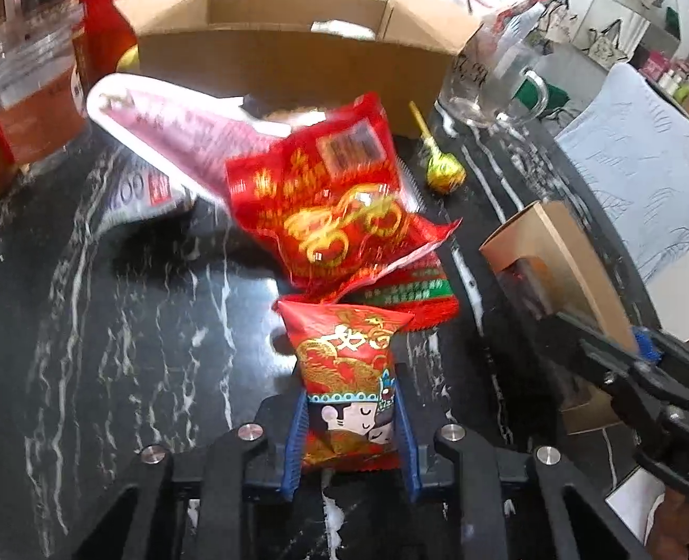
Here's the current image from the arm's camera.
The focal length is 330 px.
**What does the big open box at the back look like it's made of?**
It looks like it's made of brown cardboard.

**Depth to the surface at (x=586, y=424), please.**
It's about 0.108m away.

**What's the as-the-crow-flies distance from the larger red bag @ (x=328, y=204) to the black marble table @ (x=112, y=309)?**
Straight line: 0.125m.

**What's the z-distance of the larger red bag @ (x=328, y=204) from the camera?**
The depth is 0.154m.

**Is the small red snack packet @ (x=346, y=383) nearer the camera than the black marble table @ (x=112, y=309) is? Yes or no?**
Yes.

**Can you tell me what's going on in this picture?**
A black gripper is closed around a small shiny packet on a dark marbled table, with other wrapped items, a lollipop and cardboard boxes nearby.

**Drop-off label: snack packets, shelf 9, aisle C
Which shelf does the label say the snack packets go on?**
Shelf 9.

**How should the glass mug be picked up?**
Gently, by its handle.

